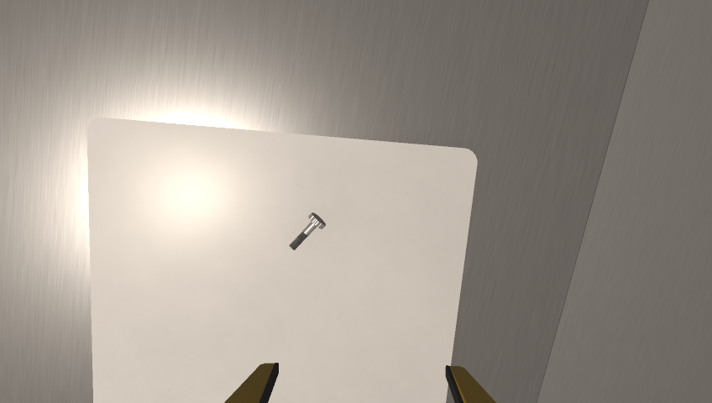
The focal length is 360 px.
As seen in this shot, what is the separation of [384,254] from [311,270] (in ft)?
0.195

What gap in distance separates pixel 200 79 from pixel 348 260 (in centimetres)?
17.7

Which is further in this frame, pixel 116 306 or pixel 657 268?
pixel 657 268

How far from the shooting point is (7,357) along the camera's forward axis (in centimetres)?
30.0

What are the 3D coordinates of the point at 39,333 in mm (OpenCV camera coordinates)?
(-262, 109, 297)

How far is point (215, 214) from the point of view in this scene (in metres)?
0.279

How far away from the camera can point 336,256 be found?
28.4 centimetres

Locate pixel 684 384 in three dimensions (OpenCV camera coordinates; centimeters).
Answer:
(95.9, 53.5, 104.7)

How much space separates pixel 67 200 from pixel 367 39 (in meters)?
0.262

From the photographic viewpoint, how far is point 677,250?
990mm

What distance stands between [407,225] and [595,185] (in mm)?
148

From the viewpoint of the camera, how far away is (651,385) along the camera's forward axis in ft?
3.439

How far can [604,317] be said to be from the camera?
1.019 meters

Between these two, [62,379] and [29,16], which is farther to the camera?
[62,379]

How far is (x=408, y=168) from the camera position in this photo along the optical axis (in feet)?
0.897

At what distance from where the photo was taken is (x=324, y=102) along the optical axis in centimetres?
26.9

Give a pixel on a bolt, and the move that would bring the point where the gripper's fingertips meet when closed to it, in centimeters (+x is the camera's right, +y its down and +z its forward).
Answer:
(308, 230), offset (-3.8, -4.5, 12.6)

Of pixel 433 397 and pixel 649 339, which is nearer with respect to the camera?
pixel 433 397
